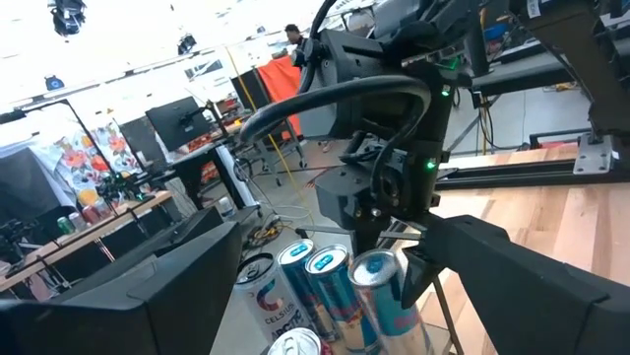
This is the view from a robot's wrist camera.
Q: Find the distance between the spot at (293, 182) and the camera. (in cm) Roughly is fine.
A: 424 centimetres.
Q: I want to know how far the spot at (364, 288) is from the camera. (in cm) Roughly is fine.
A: 30 centimetres.
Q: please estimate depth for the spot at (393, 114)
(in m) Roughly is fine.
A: 0.24 metres.
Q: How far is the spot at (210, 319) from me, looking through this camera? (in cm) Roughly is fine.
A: 8 centimetres.
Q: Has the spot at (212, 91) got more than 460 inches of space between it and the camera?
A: Nope.
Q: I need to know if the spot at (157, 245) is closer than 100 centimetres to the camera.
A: Nope.
